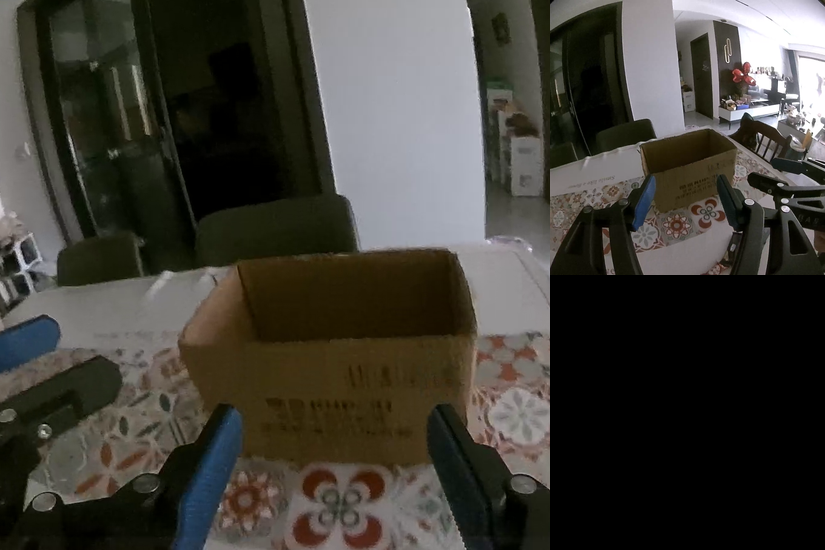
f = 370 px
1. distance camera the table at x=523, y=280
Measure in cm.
50.4 centimetres
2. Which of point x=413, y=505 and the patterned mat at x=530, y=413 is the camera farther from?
The patterned mat at x=530, y=413
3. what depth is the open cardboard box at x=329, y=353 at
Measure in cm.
25.0 centimetres
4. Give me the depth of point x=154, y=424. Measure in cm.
42.8 centimetres
